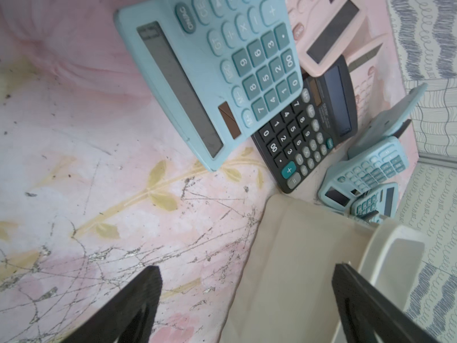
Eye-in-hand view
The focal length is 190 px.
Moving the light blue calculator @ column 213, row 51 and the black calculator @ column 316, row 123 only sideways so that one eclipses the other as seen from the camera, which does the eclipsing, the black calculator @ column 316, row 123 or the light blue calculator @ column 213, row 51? the light blue calculator
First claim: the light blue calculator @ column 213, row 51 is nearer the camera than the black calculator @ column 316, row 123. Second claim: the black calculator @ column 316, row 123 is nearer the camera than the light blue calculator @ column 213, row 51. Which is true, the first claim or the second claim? the first claim
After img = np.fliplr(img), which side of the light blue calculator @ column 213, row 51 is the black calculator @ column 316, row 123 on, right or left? left
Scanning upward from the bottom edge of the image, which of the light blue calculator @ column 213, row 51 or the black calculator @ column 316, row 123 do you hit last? the light blue calculator
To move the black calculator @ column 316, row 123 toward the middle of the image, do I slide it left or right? left
